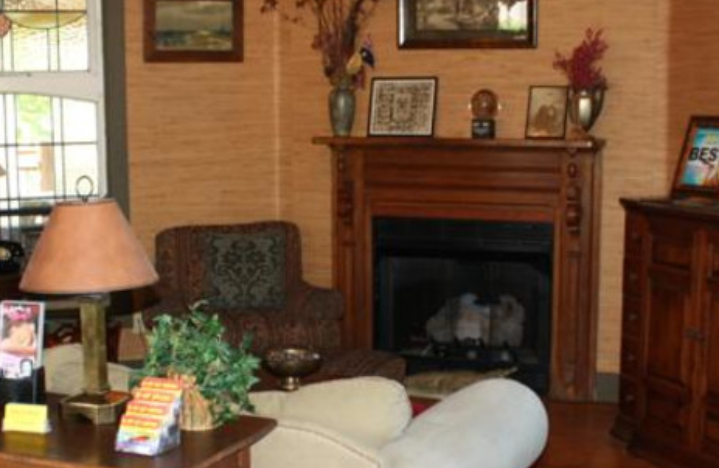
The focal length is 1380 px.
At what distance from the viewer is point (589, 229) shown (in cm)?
717

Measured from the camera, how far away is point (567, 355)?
728cm

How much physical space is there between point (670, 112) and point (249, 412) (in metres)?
4.01

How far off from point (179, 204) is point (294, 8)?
4.13 feet

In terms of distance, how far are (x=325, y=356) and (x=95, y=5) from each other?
7.95 feet

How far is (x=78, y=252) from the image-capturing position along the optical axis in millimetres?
3371

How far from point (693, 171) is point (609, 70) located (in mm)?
851

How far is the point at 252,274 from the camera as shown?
7.32 metres

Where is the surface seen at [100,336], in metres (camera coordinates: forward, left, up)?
(3.45, 0.65, -0.26)

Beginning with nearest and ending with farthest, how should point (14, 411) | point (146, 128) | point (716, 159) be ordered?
point (14, 411) → point (716, 159) → point (146, 128)

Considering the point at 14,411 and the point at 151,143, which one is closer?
the point at 14,411

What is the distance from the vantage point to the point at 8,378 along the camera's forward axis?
346 centimetres

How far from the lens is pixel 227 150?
7787 millimetres

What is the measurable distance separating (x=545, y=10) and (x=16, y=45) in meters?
2.78

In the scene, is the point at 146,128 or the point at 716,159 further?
the point at 146,128

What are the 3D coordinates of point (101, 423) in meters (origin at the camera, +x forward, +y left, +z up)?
(3.37, 0.64, -0.47)

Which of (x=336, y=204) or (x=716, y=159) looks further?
(x=336, y=204)

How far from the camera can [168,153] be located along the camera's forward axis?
301 inches

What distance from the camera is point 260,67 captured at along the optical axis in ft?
25.6

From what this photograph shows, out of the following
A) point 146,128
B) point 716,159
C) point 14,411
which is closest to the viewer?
point 14,411

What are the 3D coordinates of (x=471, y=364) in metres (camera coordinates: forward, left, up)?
(7.47, -0.60, -0.70)

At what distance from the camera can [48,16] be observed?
739 centimetres

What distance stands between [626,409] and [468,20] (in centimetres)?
225
